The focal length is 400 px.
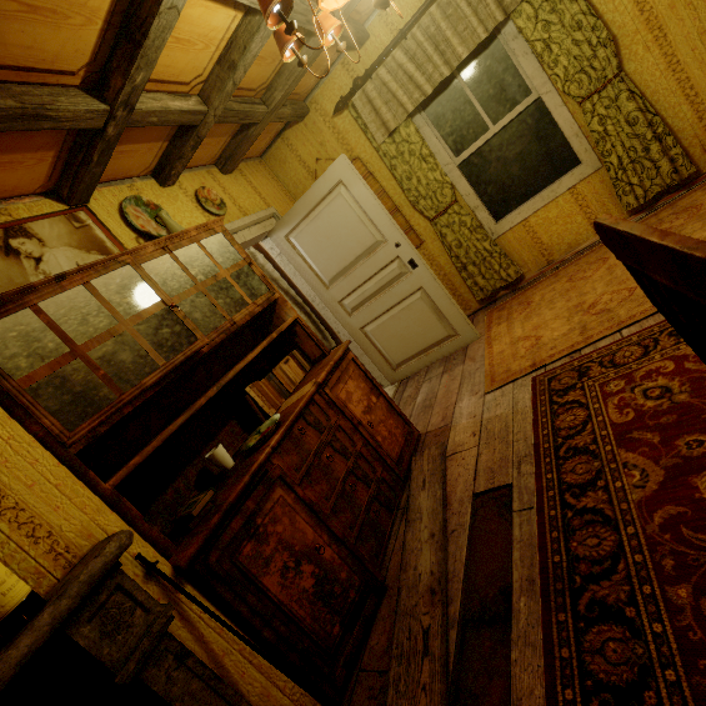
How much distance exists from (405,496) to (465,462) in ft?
1.50

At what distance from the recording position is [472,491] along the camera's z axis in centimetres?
224

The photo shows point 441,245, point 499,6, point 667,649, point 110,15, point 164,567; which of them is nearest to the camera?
point 667,649

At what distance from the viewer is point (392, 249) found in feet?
12.3

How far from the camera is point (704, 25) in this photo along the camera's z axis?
3088 millimetres

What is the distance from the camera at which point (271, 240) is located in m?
4.10

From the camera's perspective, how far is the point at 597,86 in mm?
3371

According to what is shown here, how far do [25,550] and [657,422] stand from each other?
2.46m

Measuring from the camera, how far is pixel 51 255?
2.28 m

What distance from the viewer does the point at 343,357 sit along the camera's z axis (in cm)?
289

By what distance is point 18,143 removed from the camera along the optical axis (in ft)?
6.55

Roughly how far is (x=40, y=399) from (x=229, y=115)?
8.35 ft

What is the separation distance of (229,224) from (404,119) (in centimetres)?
192

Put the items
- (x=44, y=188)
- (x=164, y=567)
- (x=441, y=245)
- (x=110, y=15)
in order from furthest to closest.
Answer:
(x=441, y=245) → (x=44, y=188) → (x=110, y=15) → (x=164, y=567)

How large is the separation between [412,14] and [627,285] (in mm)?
2933

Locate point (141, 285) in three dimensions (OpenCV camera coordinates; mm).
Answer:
(-1097, -347, 2036)

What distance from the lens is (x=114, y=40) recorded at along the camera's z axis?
6.31 feet

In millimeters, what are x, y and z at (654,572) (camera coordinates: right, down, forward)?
(982, 721, 1332)

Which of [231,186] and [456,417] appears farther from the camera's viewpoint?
[231,186]

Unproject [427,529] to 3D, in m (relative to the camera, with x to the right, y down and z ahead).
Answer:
(0.40, 0.95, 2.16)

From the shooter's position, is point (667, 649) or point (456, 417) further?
point (456, 417)

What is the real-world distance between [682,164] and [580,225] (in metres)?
0.81

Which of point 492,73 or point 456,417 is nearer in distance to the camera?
point 456,417
